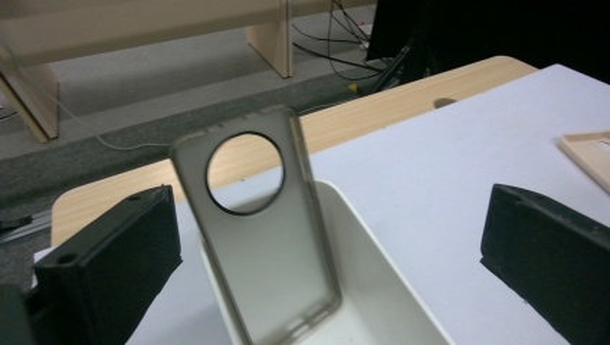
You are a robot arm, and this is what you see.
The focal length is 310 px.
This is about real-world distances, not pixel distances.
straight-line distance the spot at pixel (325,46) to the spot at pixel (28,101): 64.7 in
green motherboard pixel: No green motherboard visible
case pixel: (265,245)
